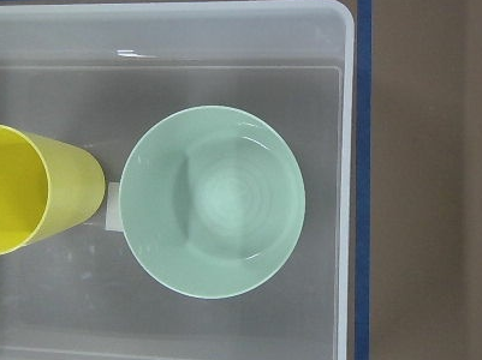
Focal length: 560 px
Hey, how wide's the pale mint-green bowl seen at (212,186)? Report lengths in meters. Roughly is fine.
0.12
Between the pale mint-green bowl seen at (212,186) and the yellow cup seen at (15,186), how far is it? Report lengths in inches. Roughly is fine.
5
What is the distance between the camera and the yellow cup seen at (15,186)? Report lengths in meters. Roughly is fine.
0.36
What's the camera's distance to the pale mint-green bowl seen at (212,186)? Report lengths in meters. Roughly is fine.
0.39
